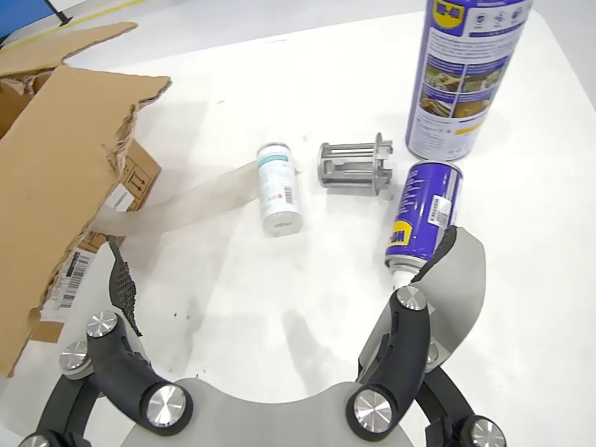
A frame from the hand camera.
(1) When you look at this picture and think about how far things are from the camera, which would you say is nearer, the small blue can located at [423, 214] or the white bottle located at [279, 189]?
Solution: The small blue can
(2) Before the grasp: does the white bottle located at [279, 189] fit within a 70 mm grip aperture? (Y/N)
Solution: Y
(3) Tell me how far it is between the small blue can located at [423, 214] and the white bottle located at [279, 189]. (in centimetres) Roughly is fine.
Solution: Around 13 cm
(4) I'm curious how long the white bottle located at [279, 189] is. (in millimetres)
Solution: Around 100 mm
